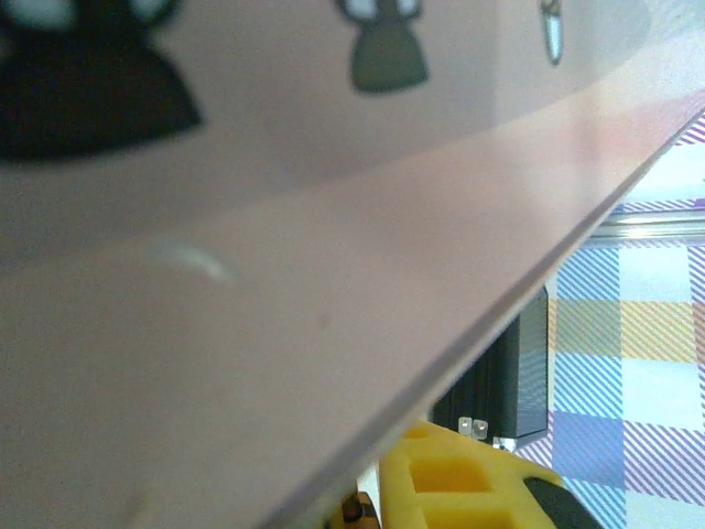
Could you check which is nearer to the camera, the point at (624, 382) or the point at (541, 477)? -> The point at (541, 477).
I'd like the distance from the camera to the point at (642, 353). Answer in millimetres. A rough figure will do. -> Around 612 millimeters.
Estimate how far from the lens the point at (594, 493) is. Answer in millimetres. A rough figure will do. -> Around 570 millimeters.
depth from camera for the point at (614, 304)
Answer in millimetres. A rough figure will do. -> Around 654 millimeters.
